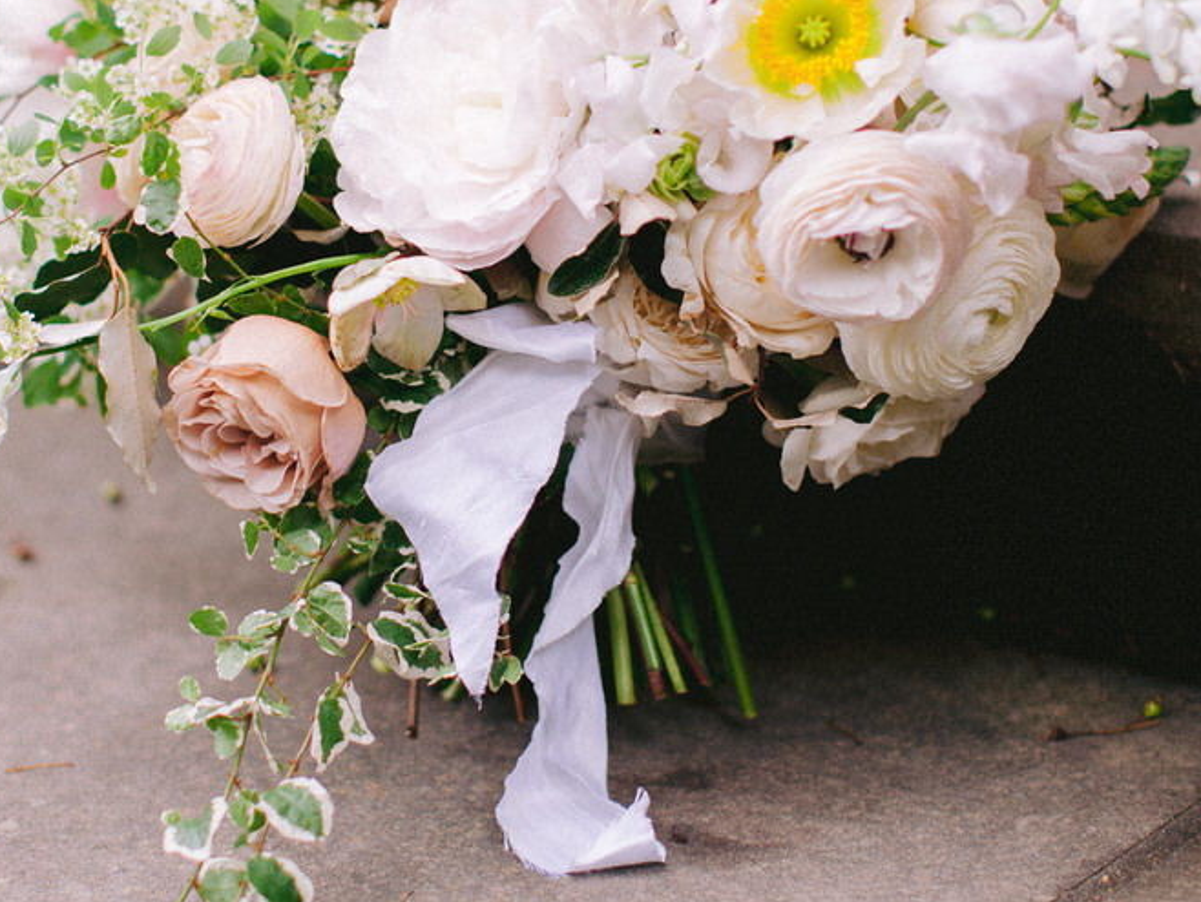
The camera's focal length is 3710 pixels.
Set the gripper width for the green stem at x=718, y=597: how wide is it?
0.5 cm
